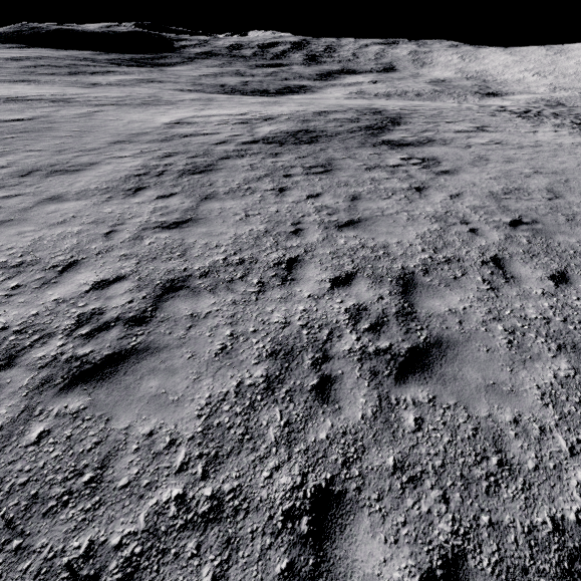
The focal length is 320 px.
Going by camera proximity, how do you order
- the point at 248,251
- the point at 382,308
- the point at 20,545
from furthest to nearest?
the point at 248,251, the point at 382,308, the point at 20,545

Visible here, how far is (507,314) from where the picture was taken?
5218 millimetres

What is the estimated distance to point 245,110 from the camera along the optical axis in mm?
21759

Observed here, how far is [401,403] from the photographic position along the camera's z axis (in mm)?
3877

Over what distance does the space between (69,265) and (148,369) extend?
3282 millimetres

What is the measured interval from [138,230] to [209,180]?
12.0 feet

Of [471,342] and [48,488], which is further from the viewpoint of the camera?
[471,342]

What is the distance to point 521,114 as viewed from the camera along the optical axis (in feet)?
84.2

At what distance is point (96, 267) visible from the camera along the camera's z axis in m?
5.88

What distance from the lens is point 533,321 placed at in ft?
16.8

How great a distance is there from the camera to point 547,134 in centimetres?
1781

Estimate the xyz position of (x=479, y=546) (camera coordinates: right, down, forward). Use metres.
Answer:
(1.63, 2.22, 2.85)

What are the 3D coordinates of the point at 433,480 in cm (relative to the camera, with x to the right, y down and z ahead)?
(142, 188, 324)

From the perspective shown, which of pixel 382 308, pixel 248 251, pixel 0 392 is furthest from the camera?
pixel 248 251

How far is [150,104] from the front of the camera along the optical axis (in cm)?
2251

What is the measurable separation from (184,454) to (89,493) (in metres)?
0.87

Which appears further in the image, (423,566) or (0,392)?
(0,392)

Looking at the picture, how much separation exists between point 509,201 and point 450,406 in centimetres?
785

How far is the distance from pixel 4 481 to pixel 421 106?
3515 centimetres

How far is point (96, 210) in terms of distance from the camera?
7920 mm

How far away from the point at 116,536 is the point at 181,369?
1743 mm

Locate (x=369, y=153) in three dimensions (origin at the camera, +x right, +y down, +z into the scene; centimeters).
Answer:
(324, -565, 1318)

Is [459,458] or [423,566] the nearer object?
[423,566]
